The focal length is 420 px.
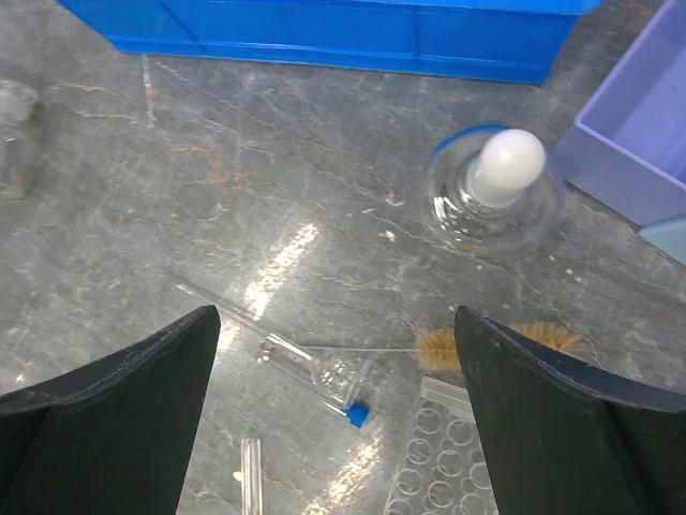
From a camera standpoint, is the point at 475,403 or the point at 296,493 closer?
the point at 475,403

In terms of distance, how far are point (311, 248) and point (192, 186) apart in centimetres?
10.8

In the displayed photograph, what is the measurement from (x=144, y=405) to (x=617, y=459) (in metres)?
0.091

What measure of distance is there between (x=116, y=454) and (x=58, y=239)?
0.328 meters

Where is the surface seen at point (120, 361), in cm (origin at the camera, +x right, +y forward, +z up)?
(-5.0, 9.5, -2.3)

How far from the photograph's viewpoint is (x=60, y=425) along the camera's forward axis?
66mm

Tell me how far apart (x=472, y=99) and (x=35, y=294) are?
0.375 meters

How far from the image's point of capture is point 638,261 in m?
0.259

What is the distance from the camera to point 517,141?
0.584 feet

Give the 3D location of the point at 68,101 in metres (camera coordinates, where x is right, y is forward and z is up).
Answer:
(-0.231, 0.351, 0.133)

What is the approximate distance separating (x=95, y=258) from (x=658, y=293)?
40.2 cm

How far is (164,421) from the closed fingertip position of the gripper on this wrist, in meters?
0.065

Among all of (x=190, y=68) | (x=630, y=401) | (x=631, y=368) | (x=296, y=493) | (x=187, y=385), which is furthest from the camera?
(x=190, y=68)

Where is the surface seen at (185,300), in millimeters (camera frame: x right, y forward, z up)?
(-117, 317, -32)

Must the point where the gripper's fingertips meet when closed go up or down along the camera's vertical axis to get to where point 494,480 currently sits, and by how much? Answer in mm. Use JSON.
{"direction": "down", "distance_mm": 40}

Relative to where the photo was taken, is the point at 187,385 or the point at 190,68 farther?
the point at 190,68

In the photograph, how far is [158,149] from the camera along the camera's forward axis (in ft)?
1.086

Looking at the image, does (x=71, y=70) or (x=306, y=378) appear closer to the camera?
(x=306, y=378)

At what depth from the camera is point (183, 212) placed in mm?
323

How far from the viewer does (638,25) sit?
26.9cm

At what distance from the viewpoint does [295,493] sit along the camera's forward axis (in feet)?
0.954

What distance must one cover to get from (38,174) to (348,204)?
27.0cm

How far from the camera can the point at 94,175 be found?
1.119ft

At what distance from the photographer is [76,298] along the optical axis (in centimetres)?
33.6

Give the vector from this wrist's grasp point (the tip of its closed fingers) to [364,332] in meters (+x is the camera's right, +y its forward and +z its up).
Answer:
(0.018, 0.140, -0.030)

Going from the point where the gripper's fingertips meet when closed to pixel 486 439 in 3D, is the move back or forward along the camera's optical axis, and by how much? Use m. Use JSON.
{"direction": "back", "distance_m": 0.030}

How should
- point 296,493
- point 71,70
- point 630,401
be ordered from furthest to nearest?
point 71,70 > point 296,493 > point 630,401
